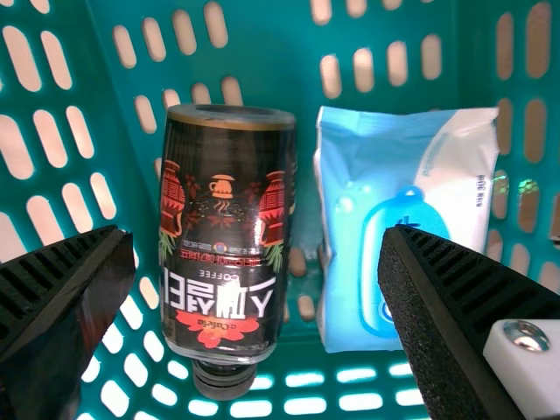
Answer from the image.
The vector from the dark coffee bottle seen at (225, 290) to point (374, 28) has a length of 151 mm.
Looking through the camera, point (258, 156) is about 141 mm away.
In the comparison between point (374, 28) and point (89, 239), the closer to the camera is point (89, 239).
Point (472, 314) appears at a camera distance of 74 mm.
